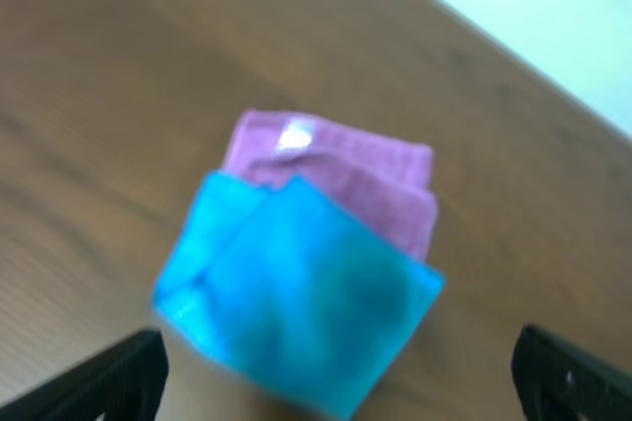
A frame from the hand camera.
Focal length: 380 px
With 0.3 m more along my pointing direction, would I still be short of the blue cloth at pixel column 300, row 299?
No.
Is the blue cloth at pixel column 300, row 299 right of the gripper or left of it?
left
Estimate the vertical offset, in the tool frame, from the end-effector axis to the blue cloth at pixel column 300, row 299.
Down by 0.087 m.
